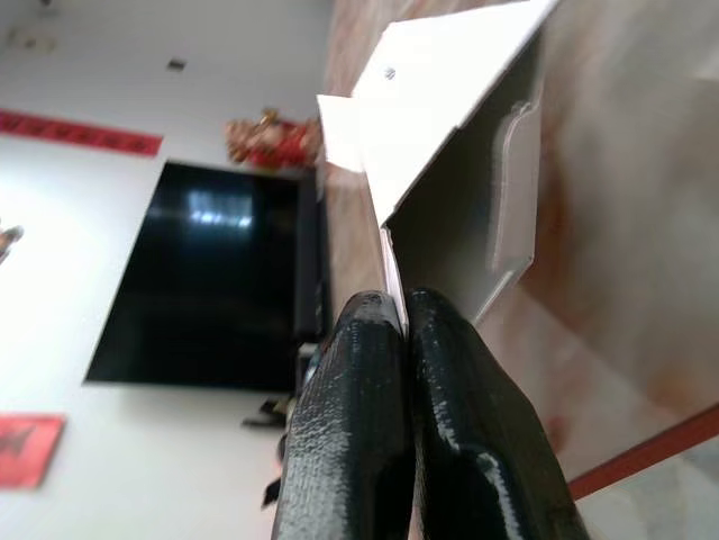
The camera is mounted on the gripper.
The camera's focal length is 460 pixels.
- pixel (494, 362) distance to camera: 70 mm
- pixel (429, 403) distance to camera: 65 mm
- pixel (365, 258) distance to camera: 357 mm
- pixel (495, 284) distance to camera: 108 mm
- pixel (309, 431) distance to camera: 61 mm
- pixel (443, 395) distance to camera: 63 mm
